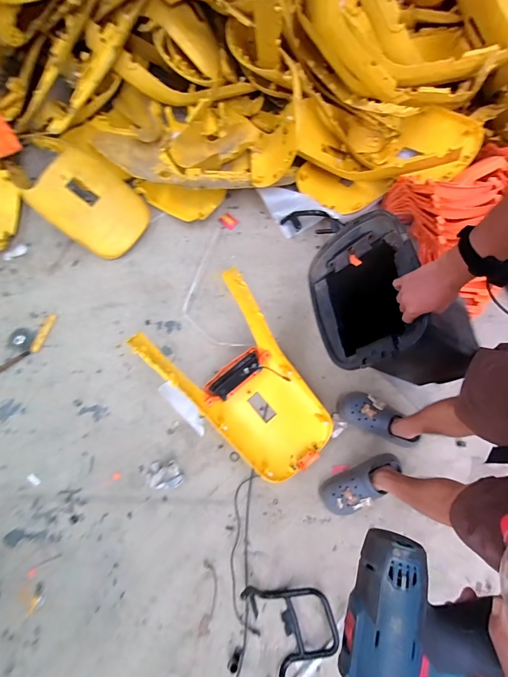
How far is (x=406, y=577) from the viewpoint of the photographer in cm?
25.8

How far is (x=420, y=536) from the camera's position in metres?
1.011

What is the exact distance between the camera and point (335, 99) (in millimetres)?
1270

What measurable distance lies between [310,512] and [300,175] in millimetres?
1184

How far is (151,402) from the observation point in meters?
1.129

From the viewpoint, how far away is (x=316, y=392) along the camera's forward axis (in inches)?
44.29

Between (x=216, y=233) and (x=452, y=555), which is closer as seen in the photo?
(x=452, y=555)

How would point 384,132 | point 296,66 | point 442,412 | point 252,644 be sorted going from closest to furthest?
point 442,412 < point 252,644 < point 296,66 < point 384,132

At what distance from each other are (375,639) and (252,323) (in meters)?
0.840

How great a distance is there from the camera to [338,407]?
109.8cm

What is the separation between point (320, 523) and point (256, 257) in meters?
0.932

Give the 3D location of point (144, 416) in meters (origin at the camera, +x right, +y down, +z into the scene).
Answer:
(-0.372, 0.265, 1.118)

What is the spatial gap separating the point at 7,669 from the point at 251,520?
78.8 cm

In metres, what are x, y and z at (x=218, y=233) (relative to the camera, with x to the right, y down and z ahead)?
(-0.137, -0.404, 1.265)

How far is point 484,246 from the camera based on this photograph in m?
0.414

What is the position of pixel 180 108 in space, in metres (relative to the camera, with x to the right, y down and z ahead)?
(-0.301, -0.939, 1.344)

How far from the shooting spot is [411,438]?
40.39 inches

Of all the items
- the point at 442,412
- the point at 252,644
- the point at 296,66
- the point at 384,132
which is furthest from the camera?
the point at 384,132

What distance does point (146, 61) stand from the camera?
1.382m

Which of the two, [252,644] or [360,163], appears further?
[360,163]

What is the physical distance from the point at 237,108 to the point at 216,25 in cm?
33.6

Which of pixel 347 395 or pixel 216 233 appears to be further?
pixel 216 233

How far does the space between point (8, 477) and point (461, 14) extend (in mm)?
2230
